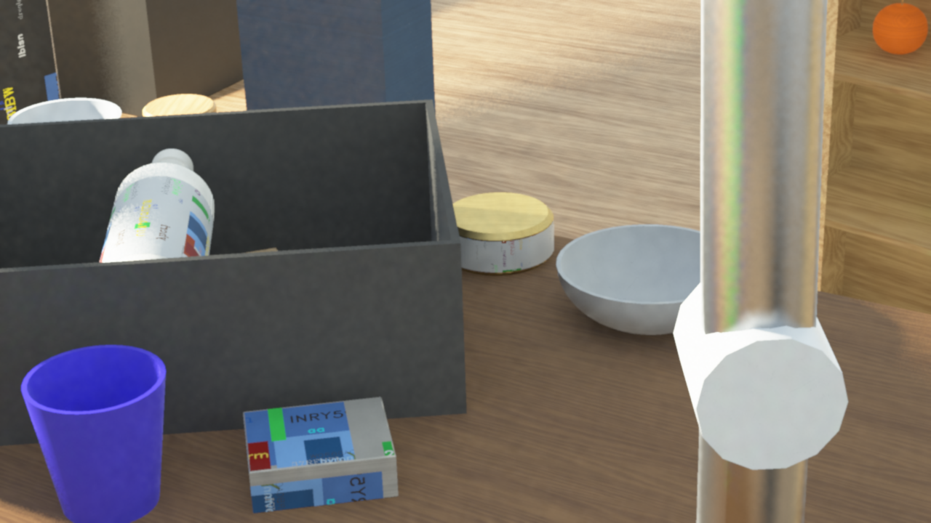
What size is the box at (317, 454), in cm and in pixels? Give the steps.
True span ~ 8.5 cm
Opposite edges: (248, 462), (392, 446)
Apparent span = sqrt((392 - 248)**2 + (462 - 446)**2) = 145 px
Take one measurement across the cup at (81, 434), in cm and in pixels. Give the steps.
True span ~ 7.0 cm
Opposite edges: (36, 434), (162, 434)
Apparent span = 162 - 36 = 126 px
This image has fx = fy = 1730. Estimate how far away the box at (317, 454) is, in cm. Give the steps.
Distance from the camera = focal length * true span / apparent span = 1730 * 8.5 / 145 = 101.4 cm
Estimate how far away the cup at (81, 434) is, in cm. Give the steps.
Distance from the camera = focal length * true span / apparent span = 1730 * 7.0 / 126 = 96.1 cm
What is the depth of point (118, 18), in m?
3.554
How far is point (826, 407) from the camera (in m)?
0.801
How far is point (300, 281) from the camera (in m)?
1.054
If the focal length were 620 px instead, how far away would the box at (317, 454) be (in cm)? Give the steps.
Distance from the camera = focal length * true span / apparent span = 620 * 8.5 / 145 = 36.3 cm
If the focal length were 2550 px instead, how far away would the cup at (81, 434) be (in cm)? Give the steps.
Distance from the camera = focal length * true span / apparent span = 2550 * 7.0 / 126 = 141.7 cm
